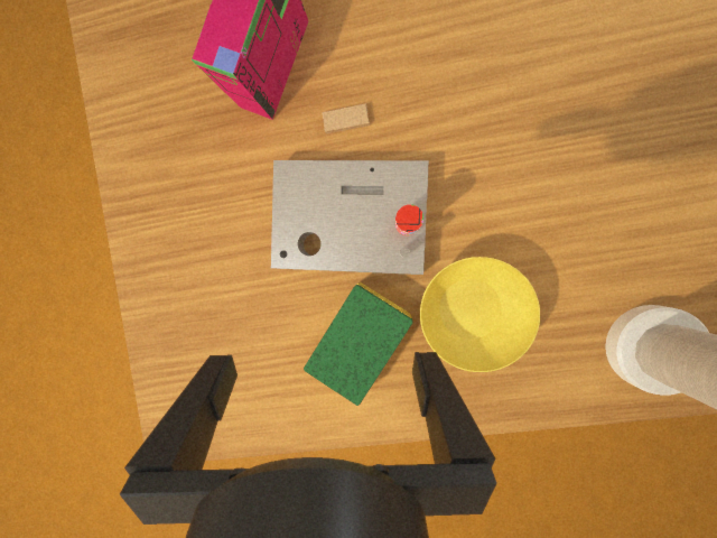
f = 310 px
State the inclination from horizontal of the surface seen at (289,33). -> 90 degrees
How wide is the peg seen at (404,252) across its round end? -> 1.0 centimeters
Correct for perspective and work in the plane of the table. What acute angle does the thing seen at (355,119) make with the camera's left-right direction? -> 8 degrees
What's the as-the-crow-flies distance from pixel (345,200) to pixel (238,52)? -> 16.2 centimeters
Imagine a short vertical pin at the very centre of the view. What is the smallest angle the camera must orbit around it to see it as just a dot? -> 7 degrees
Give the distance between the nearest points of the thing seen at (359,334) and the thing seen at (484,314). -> 0.8 centimeters
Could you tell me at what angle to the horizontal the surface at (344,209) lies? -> 0 degrees
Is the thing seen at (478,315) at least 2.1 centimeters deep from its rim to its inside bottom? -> Yes
